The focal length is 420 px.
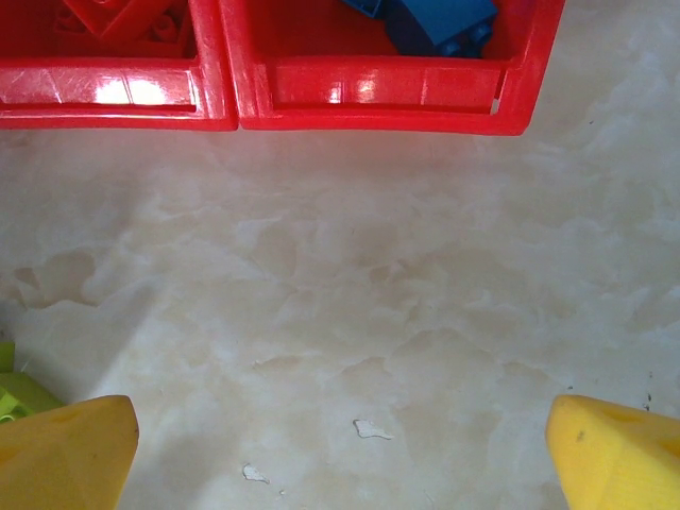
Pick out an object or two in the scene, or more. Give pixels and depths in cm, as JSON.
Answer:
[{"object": "green lego", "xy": [16, 395], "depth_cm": 17.1}, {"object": "red lego", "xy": [118, 16], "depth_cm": 17.4}, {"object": "blue lego", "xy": [437, 20], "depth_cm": 17.6}]

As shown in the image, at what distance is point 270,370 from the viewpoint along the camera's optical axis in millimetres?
185

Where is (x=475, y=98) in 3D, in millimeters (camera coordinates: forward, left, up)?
(165, -54, 64)

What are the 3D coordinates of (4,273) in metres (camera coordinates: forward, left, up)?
(0.200, 0.162, -0.007)

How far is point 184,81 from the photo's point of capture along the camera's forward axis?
167mm

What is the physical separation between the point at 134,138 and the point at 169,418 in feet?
0.449

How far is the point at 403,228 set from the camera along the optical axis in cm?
19.4

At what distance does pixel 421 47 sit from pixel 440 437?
0.170m

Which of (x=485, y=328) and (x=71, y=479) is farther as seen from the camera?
(x=485, y=328)

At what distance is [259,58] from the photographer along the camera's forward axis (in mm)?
158

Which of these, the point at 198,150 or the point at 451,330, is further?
the point at 198,150

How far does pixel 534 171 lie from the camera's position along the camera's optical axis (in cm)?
19.6

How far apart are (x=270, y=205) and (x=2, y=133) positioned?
0.486ft

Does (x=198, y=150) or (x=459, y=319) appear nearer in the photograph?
(x=459, y=319)

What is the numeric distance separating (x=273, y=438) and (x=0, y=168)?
193 mm

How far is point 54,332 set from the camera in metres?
0.193

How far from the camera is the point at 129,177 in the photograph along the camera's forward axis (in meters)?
0.206

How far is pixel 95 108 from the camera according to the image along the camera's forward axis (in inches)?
6.95
